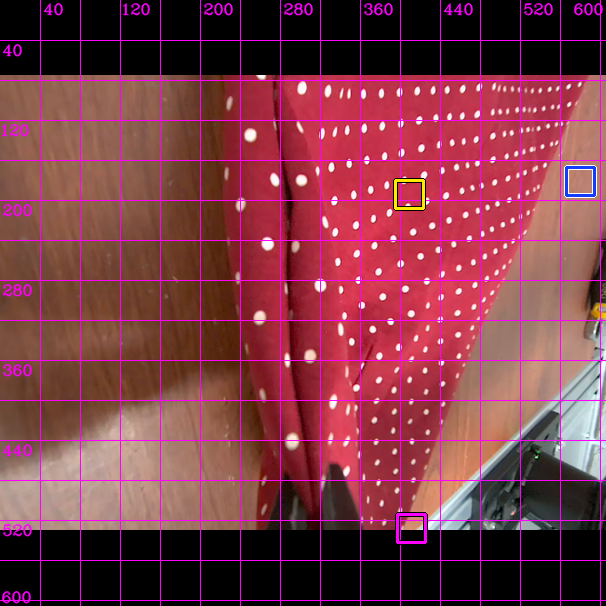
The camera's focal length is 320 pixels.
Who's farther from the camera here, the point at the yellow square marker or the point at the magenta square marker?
the point at the magenta square marker
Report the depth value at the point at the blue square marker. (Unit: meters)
approx. 0.324 m
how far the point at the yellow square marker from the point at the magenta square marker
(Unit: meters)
approx. 0.242 m
